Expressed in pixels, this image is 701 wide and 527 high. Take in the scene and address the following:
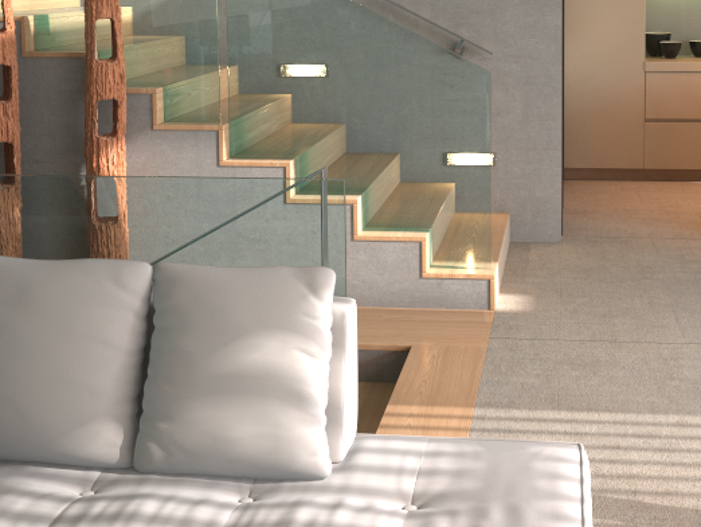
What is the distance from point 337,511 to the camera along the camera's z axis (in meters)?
2.74

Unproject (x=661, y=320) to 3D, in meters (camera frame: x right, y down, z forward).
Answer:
(1.41, 0.26, 5.42)

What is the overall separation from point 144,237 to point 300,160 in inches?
83.6

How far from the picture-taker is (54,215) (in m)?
3.71

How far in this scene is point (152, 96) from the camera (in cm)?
568

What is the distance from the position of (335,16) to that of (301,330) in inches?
115

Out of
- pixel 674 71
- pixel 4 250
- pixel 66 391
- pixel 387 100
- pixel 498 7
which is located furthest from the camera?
pixel 674 71

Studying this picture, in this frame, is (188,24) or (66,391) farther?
(188,24)

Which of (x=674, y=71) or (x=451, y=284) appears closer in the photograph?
(x=451, y=284)

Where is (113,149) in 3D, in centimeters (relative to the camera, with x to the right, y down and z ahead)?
(-110, -53, 559)

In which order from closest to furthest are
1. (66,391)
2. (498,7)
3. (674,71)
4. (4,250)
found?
(66,391) → (4,250) → (498,7) → (674,71)

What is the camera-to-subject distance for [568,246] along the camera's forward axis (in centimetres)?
683

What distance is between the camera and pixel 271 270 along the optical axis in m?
2.99

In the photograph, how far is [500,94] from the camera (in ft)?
22.3

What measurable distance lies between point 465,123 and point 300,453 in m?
2.92

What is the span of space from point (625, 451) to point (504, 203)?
3.06 m

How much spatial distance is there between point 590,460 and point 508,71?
3.27 m

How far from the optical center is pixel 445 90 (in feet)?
18.1

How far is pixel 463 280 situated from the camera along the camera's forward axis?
563 cm

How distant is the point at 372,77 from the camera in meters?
5.56

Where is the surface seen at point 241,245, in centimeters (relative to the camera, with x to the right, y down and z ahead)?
(-33, -6, 362)

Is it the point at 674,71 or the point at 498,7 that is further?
the point at 674,71

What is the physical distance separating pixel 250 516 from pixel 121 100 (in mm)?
3216
